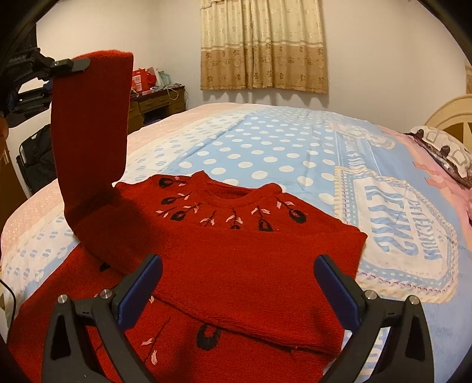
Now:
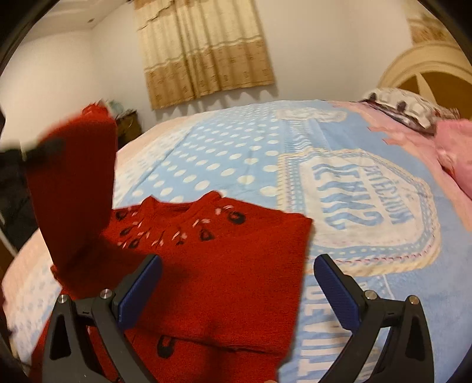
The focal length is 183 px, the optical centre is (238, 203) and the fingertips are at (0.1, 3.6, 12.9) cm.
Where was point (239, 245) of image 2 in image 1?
[299, 244]
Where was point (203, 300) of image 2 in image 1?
[258, 292]
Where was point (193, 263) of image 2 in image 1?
[249, 252]
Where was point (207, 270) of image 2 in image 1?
[264, 262]
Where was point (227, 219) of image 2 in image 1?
[287, 214]
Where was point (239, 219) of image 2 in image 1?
[299, 218]
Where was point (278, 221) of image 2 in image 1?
[336, 230]
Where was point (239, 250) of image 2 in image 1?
[299, 248]
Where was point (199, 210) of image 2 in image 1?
[259, 199]
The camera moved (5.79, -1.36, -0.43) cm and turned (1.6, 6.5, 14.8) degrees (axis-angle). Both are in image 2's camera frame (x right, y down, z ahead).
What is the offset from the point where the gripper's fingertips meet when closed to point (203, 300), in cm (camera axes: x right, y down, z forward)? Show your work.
In image 1: (258, 292)
Lens distortion: too large to triangulate
Depth: about 16.0 cm
Right of the camera: about -3.4 cm
Down from the camera: about 9.6 cm
Offset = (right, down, depth) - fingertips = (-3.4, 9.6, 16.0) - (0.1, 3.6, 12.9) = (-3.5, 6.0, 3.1) cm
Is that point where the fingertips would close? no
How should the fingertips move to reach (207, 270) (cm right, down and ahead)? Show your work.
In image 1: (264, 262)
Lens distortion: too large to triangulate
Depth: about 19.3 cm
Right of the camera: about -3.5 cm
Down from the camera: about 7.6 cm
Offset = (right, down, depth) - fingertips = (-3.5, 7.6, 19.3) - (0.1, 3.6, 12.9) = (-3.6, 4.0, 6.4) cm
Is that point where the fingertips would close? no
